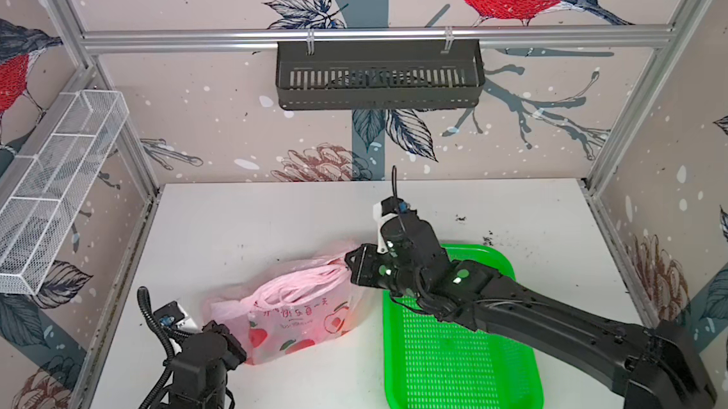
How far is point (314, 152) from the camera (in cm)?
122.4
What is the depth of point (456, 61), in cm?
96.0
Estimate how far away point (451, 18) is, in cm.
96.4
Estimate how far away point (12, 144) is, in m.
0.80
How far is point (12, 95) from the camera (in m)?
0.80
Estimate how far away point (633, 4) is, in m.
0.93
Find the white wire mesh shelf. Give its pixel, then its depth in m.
(40, 197), 0.794 m
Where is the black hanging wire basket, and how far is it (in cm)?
(331, 76), 110.3 cm
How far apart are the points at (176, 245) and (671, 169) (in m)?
1.12
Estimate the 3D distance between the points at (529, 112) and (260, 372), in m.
0.86
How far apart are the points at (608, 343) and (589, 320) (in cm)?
3.3
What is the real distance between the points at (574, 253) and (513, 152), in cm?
30.3
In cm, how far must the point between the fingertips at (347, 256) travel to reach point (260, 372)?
29.6
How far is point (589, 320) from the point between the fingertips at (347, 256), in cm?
41.5
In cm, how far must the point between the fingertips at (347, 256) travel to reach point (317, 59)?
43.2
